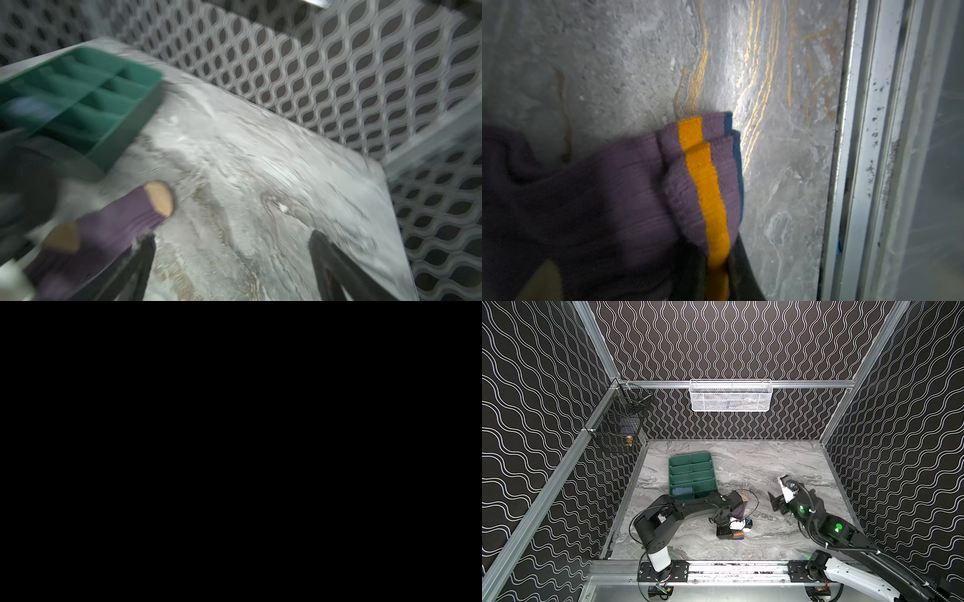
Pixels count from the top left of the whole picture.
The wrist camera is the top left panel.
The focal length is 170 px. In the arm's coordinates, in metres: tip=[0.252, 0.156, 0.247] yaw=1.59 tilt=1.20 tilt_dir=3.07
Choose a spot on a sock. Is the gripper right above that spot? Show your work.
Sock: at (112, 229)
Where the gripper would land: (199, 284)
Error right in the picture ~ -0.154 m
Error up in the picture ~ 0.069 m
Picture right, in the arm's axes = (cos(yaw), sin(yaw)) = (cos(1.59), sin(1.59)) = (-0.019, 1.000)
Picture up, in the arm's axes = (-sin(yaw), cos(yaw)) = (-1.000, -0.019)
Move = error right * picture right + error up * picture up = -0.154 * (-0.019, 1.000) + 0.069 * (-1.000, -0.019) = (-0.066, -0.155) m
Target = tip + move = (0.252, 0.156) + (-0.066, -0.155) = (0.186, 0.001) m
Distance to move = sqrt((-0.066)**2 + (-0.155)**2) = 0.168 m
Lined up (within 0.02 m)? 0.168 >= 0.02, so no
